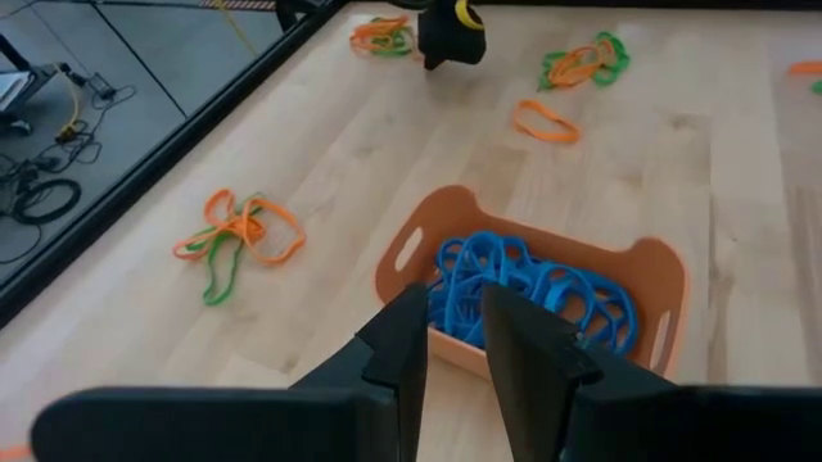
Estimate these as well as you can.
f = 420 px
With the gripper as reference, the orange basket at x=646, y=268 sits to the right.
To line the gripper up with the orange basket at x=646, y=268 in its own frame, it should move 12.1 cm right and 4.2 cm down.
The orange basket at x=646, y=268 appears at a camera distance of 23.4 cm.
